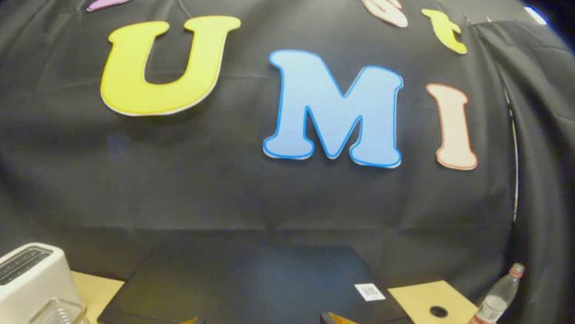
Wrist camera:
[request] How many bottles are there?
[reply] One
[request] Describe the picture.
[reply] Colourful letters hang on a black cloth behind a table with a white toaster, a clear glass, a large black object and a plastic bottle.
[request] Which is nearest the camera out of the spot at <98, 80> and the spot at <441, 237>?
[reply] The spot at <98, 80>, I think.
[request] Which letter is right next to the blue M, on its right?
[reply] The letter I
